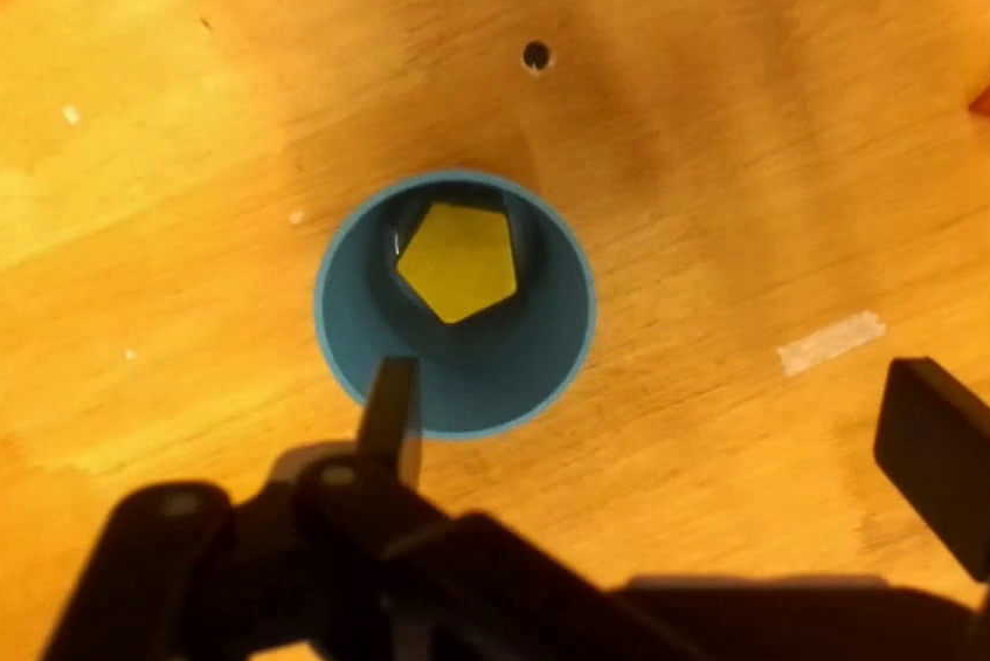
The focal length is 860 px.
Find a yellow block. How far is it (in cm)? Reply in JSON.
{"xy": [456, 262], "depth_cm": 31.5}
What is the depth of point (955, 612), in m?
0.093
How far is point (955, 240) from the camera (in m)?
0.321
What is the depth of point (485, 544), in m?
0.093
